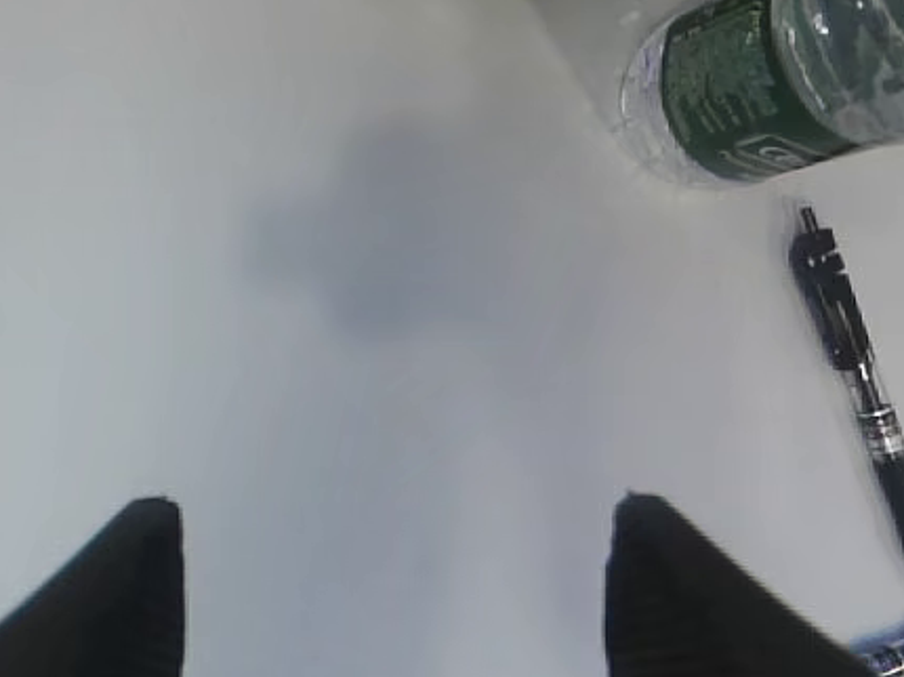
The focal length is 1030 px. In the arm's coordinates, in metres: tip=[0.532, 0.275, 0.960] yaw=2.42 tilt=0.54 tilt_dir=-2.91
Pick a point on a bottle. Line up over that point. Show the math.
Bottle: at (898, 28)
Spot straight below the gripper: (178, 449)
Offset right in the image ~ 0.152 m
Offset up in the image ~ 0.104 m
Image right, in the arm's axes = (cos(yaw), sin(yaw)) = (cos(2.42), sin(2.42)) = (-0.751, 0.661)
Image up, in the arm's axes = (-sin(yaw), cos(yaw)) = (-0.661, -0.751)
Move = offset right * image right + offset up * image up = 0.152 * (-0.751, 0.661) + 0.104 * (-0.661, -0.751) = (-0.183, 0.022) m
New position = tip + move = (0.532, 0.275) + (-0.183, 0.022) = (0.349, 0.297) m
Distance to move = sqrt((-0.183)**2 + 0.022**2) = 0.184 m
Already lined up (within 0.02 m)? 0.184 >= 0.02, so no
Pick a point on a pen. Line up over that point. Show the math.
Pen: at (814, 259)
Spot straight below the gripper: (178, 449)
Offset right in the image ~ 0.217 m
Offset up in the image ~ 0.062 m
Image right, in the arm's axes = (cos(yaw), sin(yaw)) = (cos(2.42), sin(2.42)) = (-0.751, 0.661)
Image up, in the arm's axes = (-sin(yaw), cos(yaw)) = (-0.661, -0.751)
Move = offset right * image right + offset up * image up = 0.217 * (-0.751, 0.661) + 0.062 * (-0.661, -0.751) = (-0.204, 0.097) m
New position = tip + move = (0.532, 0.275) + (-0.204, 0.097) = (0.328, 0.372) m
Distance to move = sqrt((-0.204)**2 + 0.097**2) = 0.226 m
Already lined up (within 0.02 m)? 0.226 >= 0.02, so no
